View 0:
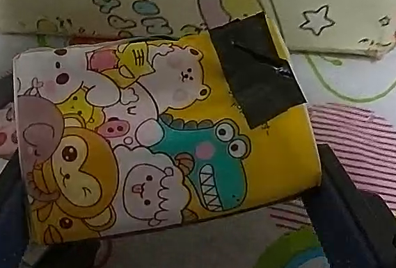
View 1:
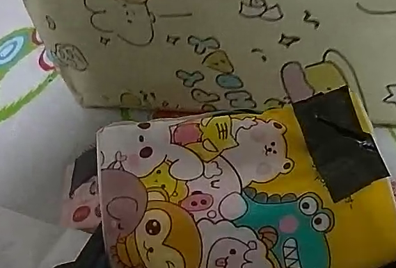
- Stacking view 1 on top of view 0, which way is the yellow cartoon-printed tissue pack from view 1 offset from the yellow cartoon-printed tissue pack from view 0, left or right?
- Right
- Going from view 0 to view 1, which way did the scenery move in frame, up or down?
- Down
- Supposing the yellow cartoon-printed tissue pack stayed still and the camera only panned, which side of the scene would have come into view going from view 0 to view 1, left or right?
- Left
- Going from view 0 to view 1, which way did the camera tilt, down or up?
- Up
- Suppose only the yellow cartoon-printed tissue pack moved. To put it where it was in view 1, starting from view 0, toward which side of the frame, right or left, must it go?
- Right
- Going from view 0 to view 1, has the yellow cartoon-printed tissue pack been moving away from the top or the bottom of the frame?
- The top
